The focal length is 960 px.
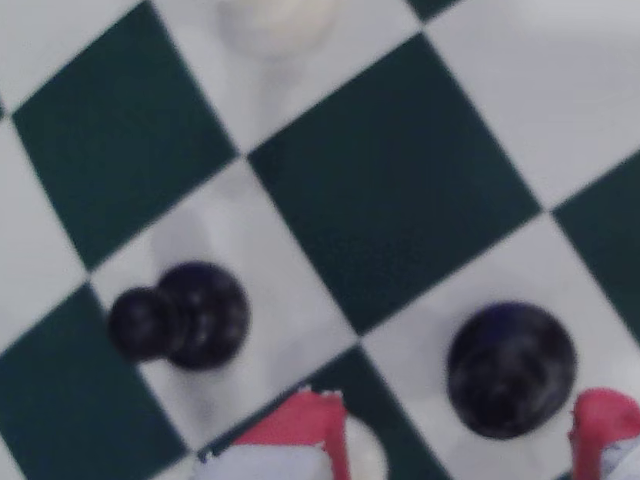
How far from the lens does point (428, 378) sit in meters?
0.155

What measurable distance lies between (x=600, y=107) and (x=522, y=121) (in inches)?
0.51

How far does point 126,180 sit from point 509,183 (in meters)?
0.069

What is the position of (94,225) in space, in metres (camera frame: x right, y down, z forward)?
(-0.042, -0.003, 0.171)

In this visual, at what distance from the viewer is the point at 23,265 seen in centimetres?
17.4

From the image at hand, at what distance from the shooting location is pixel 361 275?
0.519ft

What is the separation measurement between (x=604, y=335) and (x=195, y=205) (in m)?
0.073

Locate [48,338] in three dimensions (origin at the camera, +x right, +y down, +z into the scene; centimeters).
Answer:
(-5.3, 1.9, 17.3)

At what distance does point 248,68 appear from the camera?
16.4 centimetres

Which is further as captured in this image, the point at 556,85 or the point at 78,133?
the point at 78,133

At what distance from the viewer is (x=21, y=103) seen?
0.176 meters

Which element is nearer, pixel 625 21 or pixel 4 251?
pixel 625 21

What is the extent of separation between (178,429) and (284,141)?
0.054 meters

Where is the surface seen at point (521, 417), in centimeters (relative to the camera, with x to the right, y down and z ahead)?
(2.5, 2.2, 11.5)

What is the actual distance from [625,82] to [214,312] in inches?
3.05

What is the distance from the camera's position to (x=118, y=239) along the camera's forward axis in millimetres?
169

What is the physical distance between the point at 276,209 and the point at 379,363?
0.103ft

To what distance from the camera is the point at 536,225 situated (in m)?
0.151

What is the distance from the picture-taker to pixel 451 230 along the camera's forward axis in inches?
6.09

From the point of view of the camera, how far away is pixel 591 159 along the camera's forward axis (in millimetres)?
149
